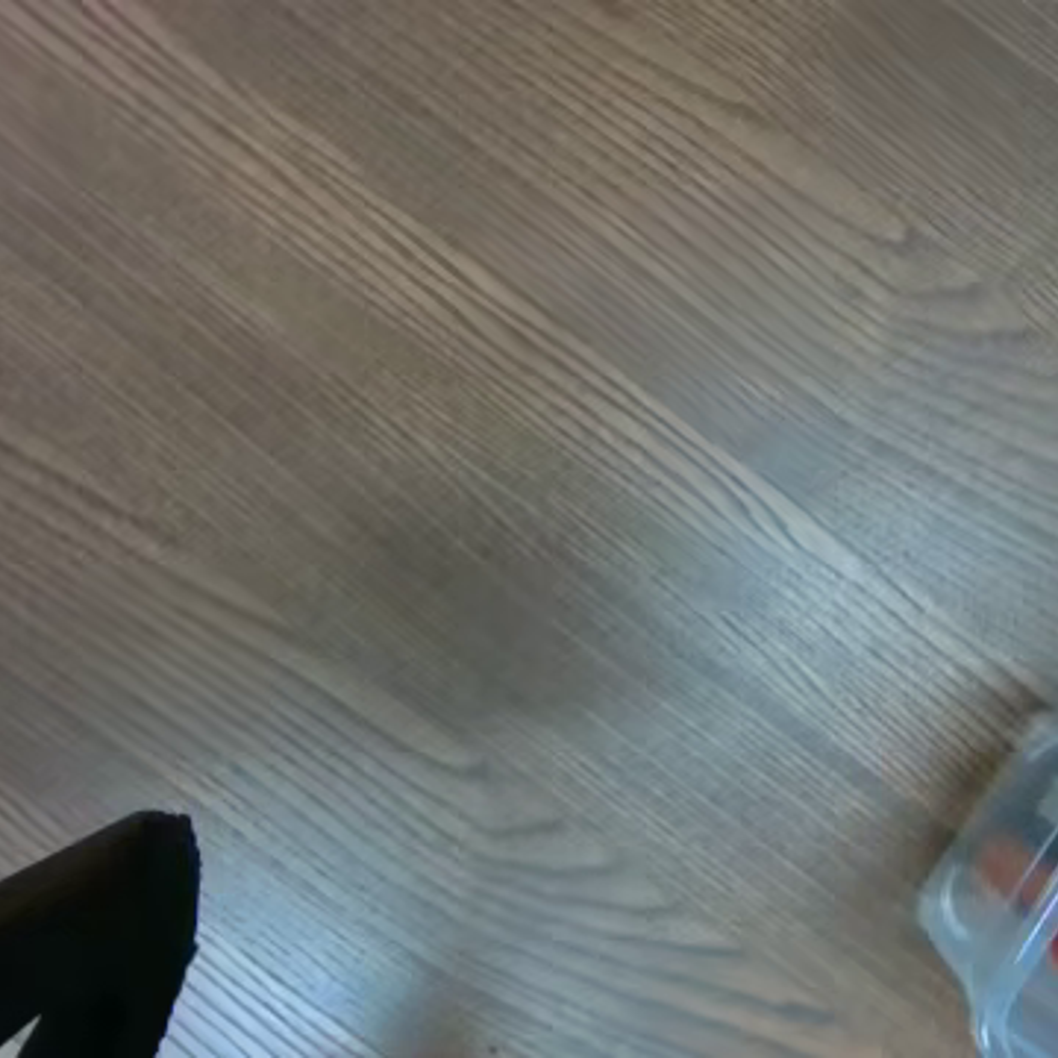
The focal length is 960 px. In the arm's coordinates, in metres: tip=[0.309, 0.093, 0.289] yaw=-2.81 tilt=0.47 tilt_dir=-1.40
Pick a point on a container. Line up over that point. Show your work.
Container: pixel (994, 894)
Spot straight below the gripper: (591, 622)
Gap right in the picture: about 0.171 m
Gap up in the picture: about -0.115 m
Picture right, in the arm's axes = (cos(yaw), sin(yaw)) = (cos(-2.81), sin(-2.81)) = (-0.946, -0.326)
Picture up, in the arm's axes = (-sin(yaw), cos(yaw)) = (0.326, -0.946)
Move = gap right * picture right + gap up * picture up = 0.171 * (-0.946, -0.326) + (-0.115) * (0.326, -0.946) = (-0.199, 0.053) m
Target = tip + move = (0.309, 0.093) + (-0.199, 0.053) = (0.110, 0.146) m
Length of the move = sqrt((-0.199)^2 + 0.053^2) = 0.206 m
Lined up to begin with (within 0.02 m)? 0.206 >= 0.02, so no
